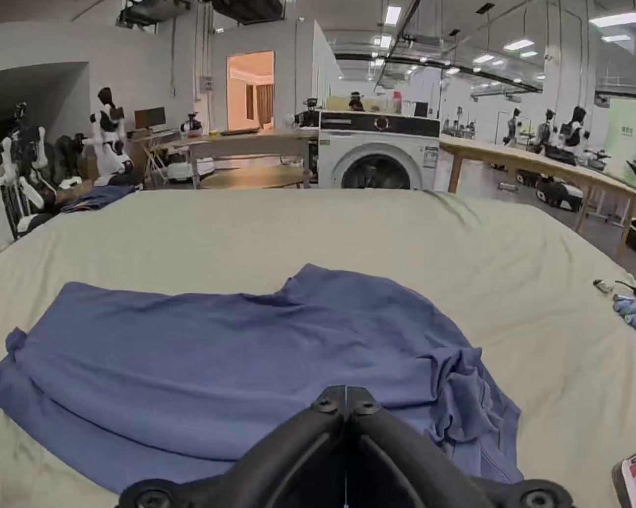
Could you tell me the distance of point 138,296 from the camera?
1.218ft

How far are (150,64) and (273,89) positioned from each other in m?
2.759

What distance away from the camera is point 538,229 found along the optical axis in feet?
2.077

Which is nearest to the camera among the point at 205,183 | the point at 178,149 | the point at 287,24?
the point at 205,183

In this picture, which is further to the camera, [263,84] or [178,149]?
[263,84]

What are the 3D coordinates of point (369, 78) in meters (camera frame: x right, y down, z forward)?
(1.333, -4.960, 6.787)

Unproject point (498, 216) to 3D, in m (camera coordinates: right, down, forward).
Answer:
(0.528, -0.117, 0.704)

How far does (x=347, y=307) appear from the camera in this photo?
0.335 m

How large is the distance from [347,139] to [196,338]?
116.4 centimetres

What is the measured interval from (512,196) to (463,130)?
4.056m

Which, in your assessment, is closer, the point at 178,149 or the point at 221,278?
the point at 221,278

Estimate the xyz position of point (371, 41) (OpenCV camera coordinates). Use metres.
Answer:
(1.359, -6.115, 6.402)

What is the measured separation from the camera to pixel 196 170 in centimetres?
173.9

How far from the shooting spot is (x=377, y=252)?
510 millimetres

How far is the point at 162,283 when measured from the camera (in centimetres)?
42.3

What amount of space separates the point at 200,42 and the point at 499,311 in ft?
22.580

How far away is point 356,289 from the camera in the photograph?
0.351 m

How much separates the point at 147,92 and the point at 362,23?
5901 millimetres

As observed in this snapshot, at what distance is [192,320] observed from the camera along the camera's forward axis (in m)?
0.335

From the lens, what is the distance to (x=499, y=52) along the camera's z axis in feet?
17.614

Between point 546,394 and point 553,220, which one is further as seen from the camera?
point 553,220

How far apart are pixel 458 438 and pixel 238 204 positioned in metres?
0.780

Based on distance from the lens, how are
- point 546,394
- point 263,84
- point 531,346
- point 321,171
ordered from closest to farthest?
point 546,394, point 531,346, point 321,171, point 263,84
